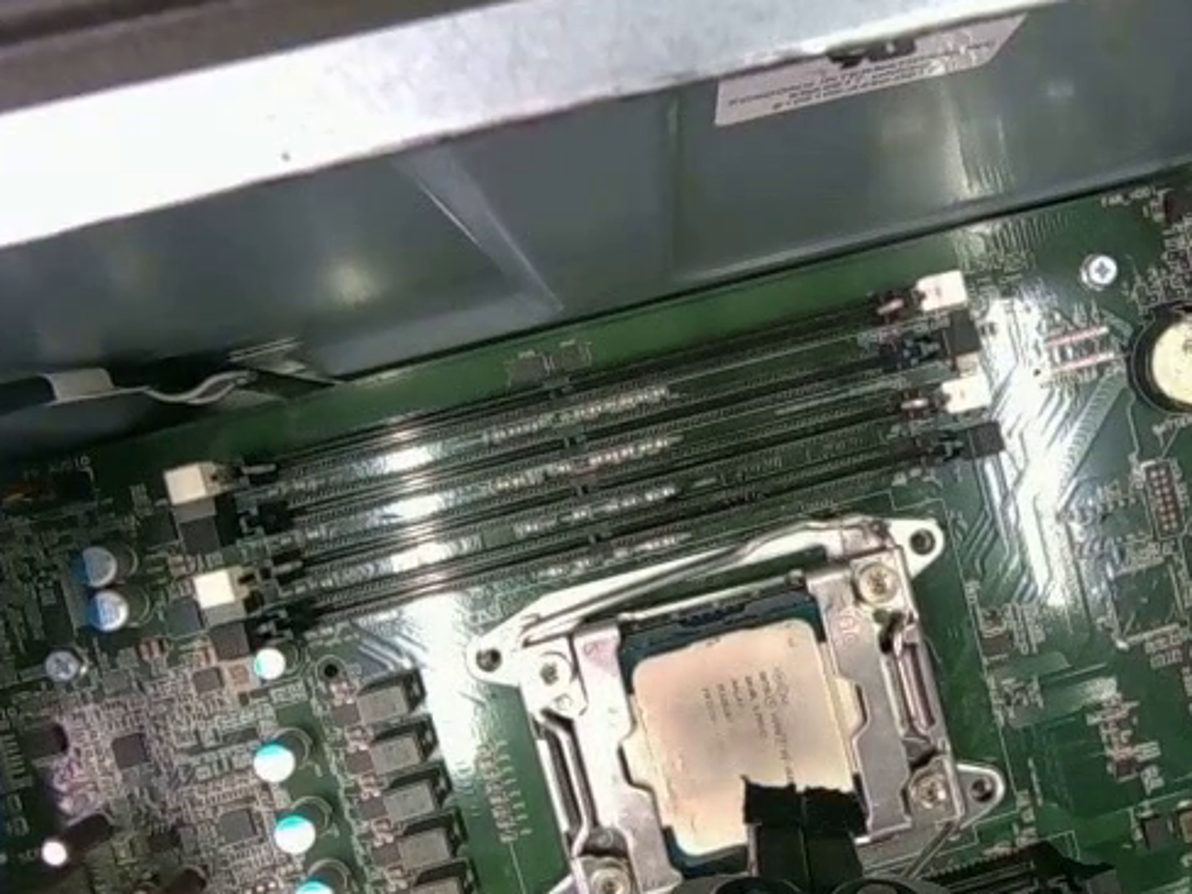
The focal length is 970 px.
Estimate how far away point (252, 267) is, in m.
0.123
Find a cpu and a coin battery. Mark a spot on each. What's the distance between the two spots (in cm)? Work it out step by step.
Cpu: pixel (738, 726), depth ~ 20.0 cm
Coin battery: pixel (1185, 365), depth ~ 20.7 cm
Difference across the image ~ 12.2 cm
Depth difference = 20.7 - 20.0 = 0.7 cm
Total distance = sqrt(difference across the image**2 + depth difference**2) = sqrt(12.2**2 + 0.7**2) = 12.2 cm
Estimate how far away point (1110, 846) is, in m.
0.215
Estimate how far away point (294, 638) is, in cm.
19.7
